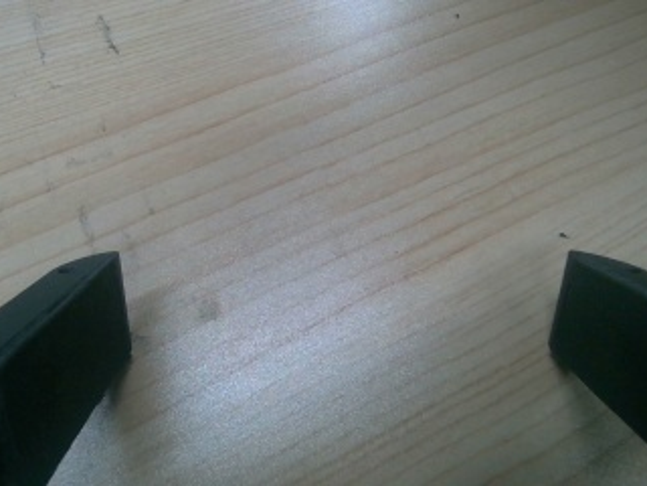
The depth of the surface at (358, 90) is 13.3cm.
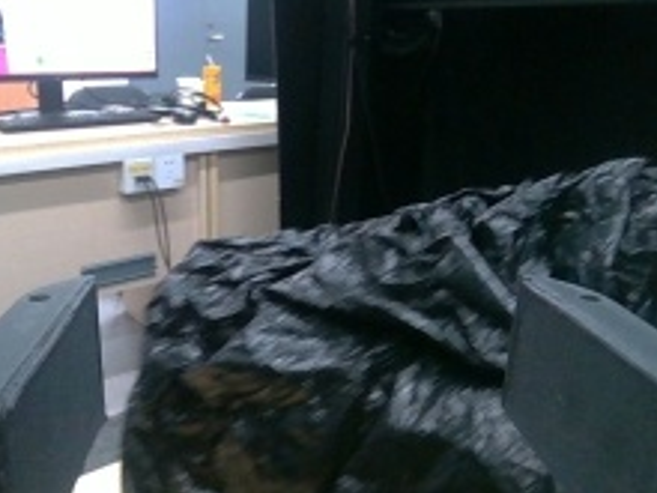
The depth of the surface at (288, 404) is 16.0cm.
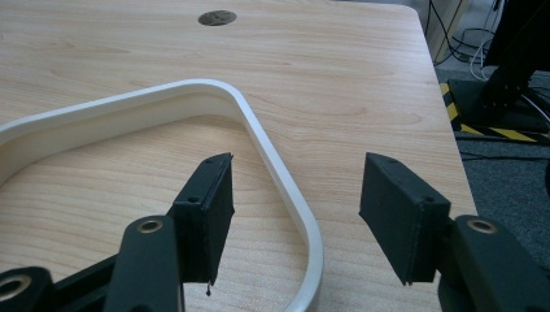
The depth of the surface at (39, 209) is 17.2cm.
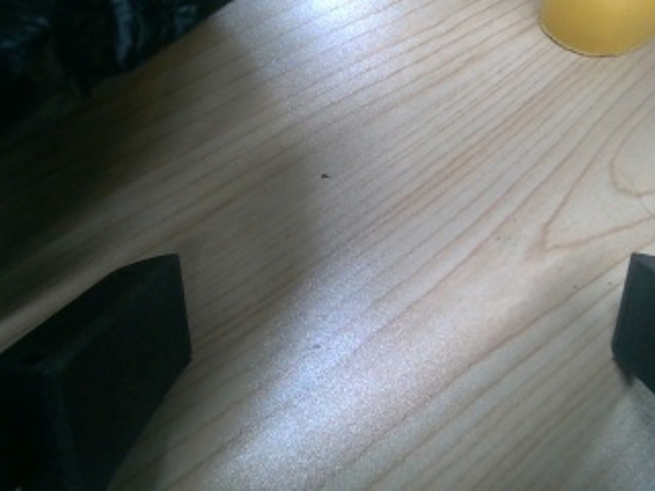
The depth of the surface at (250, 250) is 11.2cm.
